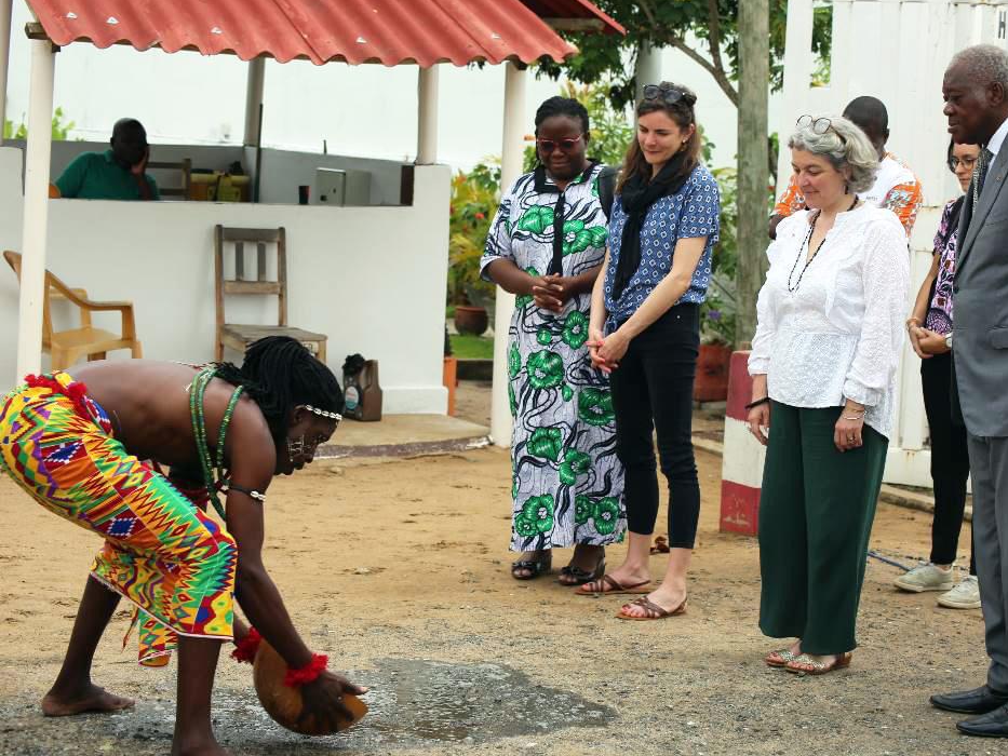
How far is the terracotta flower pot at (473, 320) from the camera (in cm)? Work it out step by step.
Edges: (453, 320), (488, 320)
Real size ≈ 32.4 cm
Apparent size = 488 - 453 = 35 px
Focal length ≈ 1590 px
Distance = focal length × real size / apparent size = 1590 × 32.4 / 35 = 1471.9 cm
